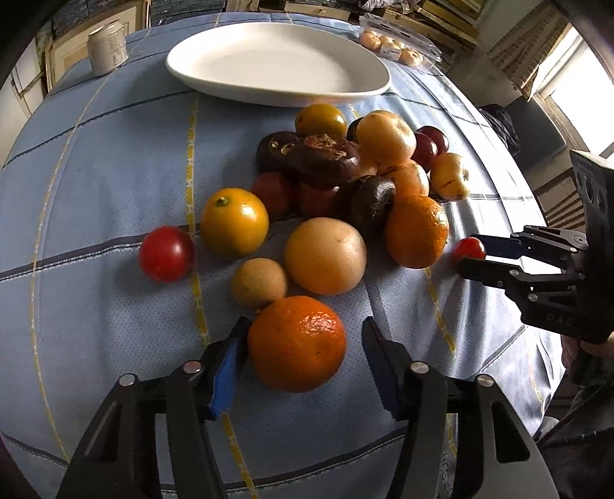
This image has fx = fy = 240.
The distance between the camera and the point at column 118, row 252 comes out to 12 cm.
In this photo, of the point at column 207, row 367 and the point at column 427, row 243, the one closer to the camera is the point at column 207, row 367.
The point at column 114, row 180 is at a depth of 13 cm.
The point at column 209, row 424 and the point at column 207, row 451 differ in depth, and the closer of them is the point at column 207, row 451.
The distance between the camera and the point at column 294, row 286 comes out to 13 cm.
